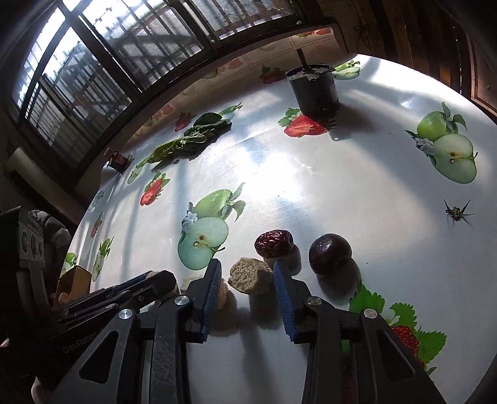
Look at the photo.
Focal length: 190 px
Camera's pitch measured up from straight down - 46 degrees
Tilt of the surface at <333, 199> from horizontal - 0 degrees
